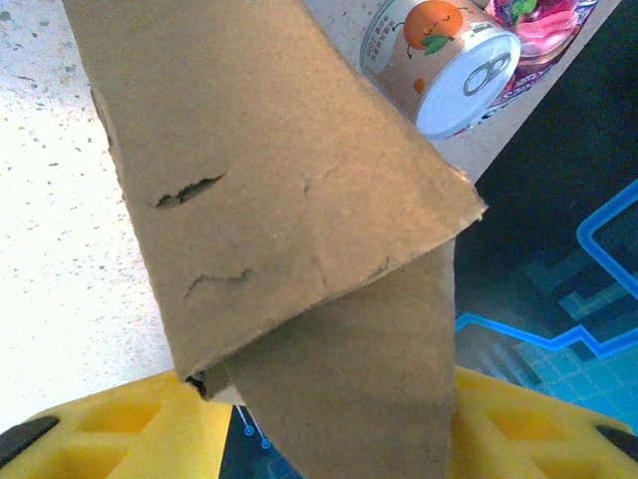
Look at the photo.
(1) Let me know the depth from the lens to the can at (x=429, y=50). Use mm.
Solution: Depth: 212 millimeters.
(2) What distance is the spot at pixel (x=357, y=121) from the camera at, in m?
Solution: 0.069 meters from the camera.
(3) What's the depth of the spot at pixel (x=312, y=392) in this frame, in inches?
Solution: Roughly 2.5 inches from the viewpoint.
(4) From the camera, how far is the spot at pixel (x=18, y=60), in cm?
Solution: Estimated at 15.2 centimeters.
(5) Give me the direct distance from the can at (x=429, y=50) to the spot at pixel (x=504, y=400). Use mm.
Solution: I get 196 millimeters.
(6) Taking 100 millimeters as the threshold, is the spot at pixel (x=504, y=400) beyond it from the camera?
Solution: no
